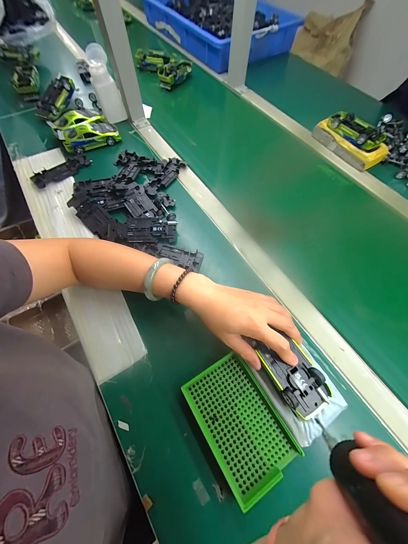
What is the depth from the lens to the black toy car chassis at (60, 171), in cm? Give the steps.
Edge pixels: (33, 184), (88, 158)
Physical span across the line of sight ≈ 13.9 cm
Span in the image = √((88 - 33)² + (184 - 158)²) = 61 px
Focal length ≈ 190 px
Distance = focal length × physical span / span in the image = 190 × 13.9 / 61 = 43.3 cm
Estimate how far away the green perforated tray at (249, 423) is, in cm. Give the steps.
Edge pixels: (201, 372), (275, 485)
Physical span across the line of sight ≈ 17.5 cm
Span in the image = √((275 - 201)² + (485 - 372)²) = 135 px
Distance = focal length × physical span / span in the image = 190 × 17.5 / 135 = 24.6 cm
